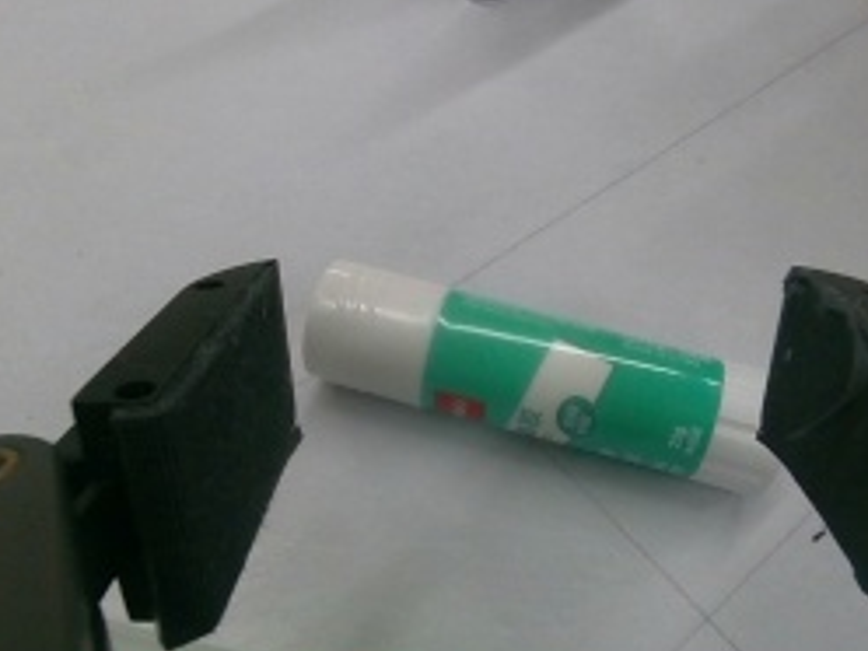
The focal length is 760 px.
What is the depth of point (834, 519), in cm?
9.9
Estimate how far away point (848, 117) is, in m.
0.221
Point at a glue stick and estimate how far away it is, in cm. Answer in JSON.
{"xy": [635, 400], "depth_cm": 14.4}
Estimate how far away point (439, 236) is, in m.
0.191
